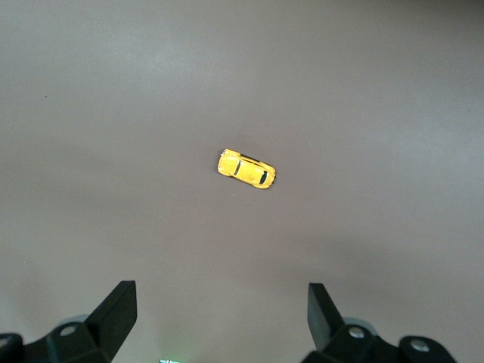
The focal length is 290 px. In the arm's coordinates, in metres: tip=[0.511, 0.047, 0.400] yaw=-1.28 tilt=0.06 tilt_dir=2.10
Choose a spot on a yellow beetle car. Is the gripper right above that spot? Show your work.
Yellow beetle car: pixel (237, 165)
Going straight down, the gripper lands at: (249, 185)
Offset right in the image ≈ -0.020 m
Offset up in the image ≈ 0.041 m
Image right, in the arm's axes = (cos(yaw), sin(yaw)) = (cos(-1.28), sin(-1.28)) = (0.287, -0.958)
Image up, in the arm's axes = (-sin(yaw), cos(yaw)) = (0.958, 0.287)
Move = offset right × image right + offset up × image up = -0.020 × (0.287, -0.958) + 0.041 × (0.958, 0.287) = (0.034, 0.031) m
New position = tip + move = (0.511, 0.047) + (0.034, 0.031) = (0.545, 0.078) m
Length of the move = √(0.034² + 0.031²) = 0.046 m
Lined up (within 0.02 m)? 0.046 ≥ 0.02, so no
